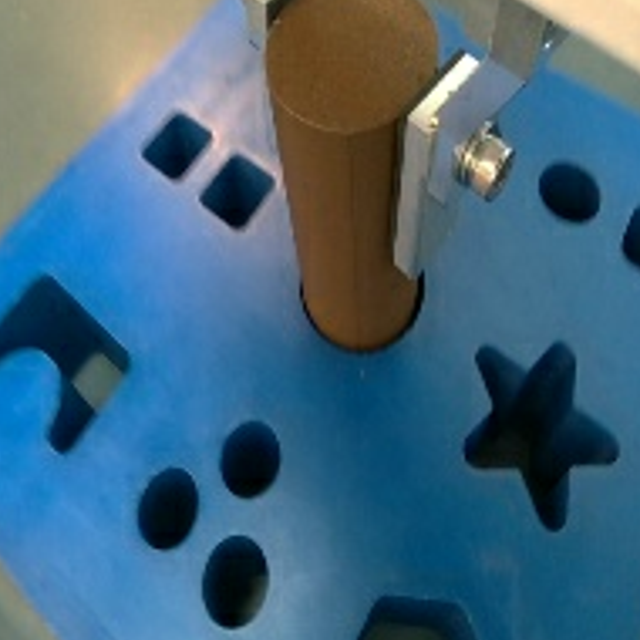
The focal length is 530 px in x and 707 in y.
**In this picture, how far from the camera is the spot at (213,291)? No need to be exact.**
7 in from the camera.

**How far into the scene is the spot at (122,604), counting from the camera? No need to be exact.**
About 6 in.

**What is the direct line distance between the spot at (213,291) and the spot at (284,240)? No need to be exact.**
Best guess: 1 in.

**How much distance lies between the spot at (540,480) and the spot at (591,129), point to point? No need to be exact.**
approx 4 in

